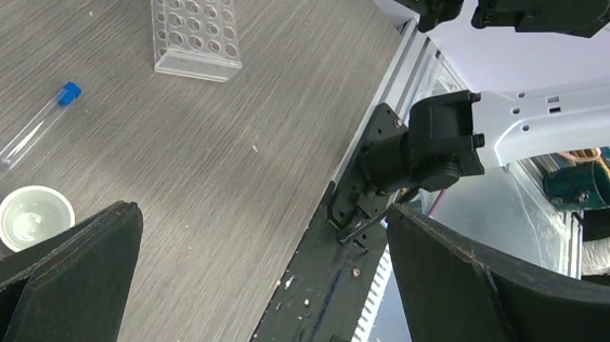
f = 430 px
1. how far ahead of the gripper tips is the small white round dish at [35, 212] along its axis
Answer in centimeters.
7.5
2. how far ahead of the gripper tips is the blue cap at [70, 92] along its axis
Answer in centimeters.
17.2
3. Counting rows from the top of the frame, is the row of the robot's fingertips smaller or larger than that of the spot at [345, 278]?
smaller
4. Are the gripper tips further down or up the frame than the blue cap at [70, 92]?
down
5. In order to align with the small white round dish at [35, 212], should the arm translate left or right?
left
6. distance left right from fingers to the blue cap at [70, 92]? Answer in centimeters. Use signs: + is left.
15.3
